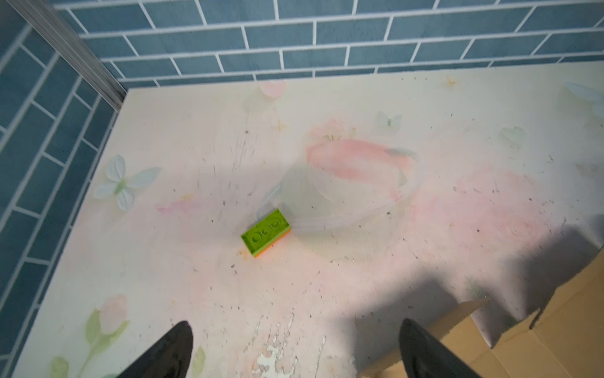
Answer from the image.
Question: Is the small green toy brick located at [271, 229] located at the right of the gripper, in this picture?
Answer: No.

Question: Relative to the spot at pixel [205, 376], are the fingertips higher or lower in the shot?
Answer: Higher.

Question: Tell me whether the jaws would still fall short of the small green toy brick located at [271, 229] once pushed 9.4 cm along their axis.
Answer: Yes.

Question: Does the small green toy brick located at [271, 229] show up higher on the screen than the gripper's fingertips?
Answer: Yes.

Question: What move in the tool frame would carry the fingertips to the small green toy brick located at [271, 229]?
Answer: Left: 2.8 cm, then down: 7.5 cm, then forward: 19.6 cm.

